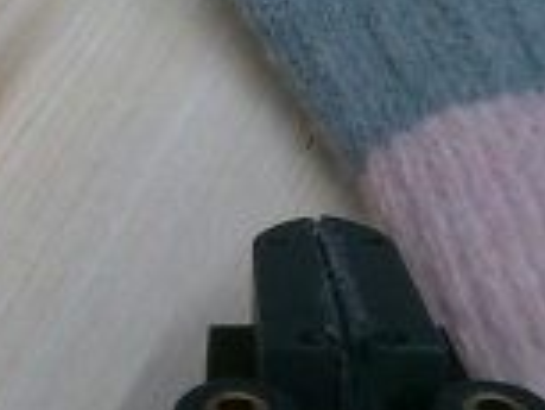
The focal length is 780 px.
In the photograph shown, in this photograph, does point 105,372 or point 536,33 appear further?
point 536,33

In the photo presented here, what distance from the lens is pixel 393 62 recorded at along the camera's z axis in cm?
13.6

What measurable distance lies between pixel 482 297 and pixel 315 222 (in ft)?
0.087

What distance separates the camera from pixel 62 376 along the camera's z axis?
120 millimetres

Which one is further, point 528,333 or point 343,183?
point 343,183

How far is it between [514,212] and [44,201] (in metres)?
0.079

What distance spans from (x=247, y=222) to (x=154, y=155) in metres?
0.021

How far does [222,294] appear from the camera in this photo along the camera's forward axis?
0.127 metres

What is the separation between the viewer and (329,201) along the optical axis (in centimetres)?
13.5

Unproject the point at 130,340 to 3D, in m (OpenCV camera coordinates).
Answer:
(-0.023, 0.022, 0.123)

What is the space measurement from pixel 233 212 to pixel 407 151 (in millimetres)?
31

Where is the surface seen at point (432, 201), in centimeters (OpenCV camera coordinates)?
(2.5, 0.0, 12.2)

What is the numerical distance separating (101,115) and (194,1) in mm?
31

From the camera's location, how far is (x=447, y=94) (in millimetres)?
134

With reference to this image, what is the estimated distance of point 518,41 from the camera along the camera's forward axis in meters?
0.140

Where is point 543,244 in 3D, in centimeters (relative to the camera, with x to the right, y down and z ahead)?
(4.2, 0.6, 12.2)

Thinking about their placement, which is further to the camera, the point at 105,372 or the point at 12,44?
the point at 12,44

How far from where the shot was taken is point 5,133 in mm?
140

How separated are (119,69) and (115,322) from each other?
0.165 feet

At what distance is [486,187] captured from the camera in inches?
4.94

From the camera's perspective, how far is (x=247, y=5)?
14.3 centimetres
